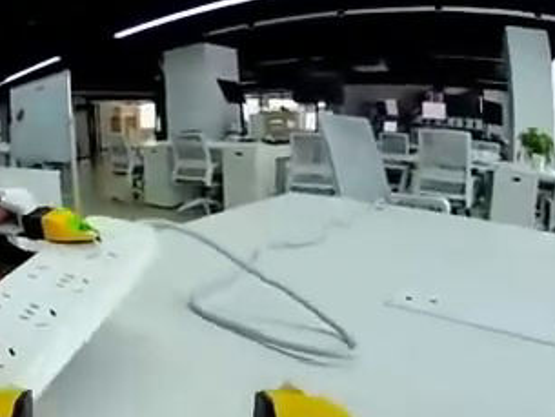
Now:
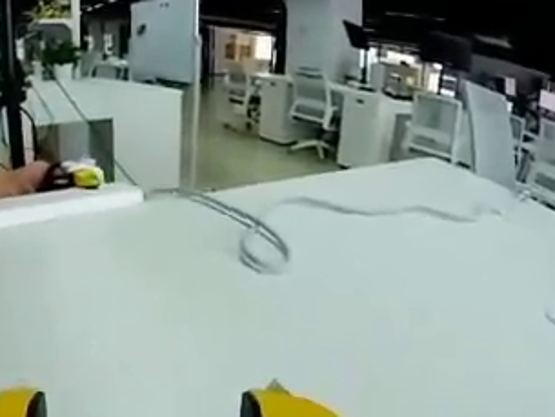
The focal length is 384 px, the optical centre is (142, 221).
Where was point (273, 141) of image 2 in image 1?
[160, 206]
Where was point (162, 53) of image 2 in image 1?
[41, 136]
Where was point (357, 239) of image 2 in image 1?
[183, 277]
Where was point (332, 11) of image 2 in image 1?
[207, 71]
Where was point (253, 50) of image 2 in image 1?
[138, 119]
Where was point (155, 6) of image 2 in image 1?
[31, 90]
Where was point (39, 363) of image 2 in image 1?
out of view
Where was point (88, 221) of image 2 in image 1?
out of view
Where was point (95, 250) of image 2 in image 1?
out of view
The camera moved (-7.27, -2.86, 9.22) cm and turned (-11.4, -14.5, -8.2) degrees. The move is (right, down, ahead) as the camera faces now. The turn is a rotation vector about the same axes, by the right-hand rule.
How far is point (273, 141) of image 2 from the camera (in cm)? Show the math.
In image 1: (160, 206)
Lens distortion: too large to triangulate
Depth by eye ~ 432.1 cm
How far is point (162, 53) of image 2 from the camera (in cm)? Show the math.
In image 1: (41, 136)
Lens distortion: too large to triangulate
Depth by eye ~ 244.4 cm
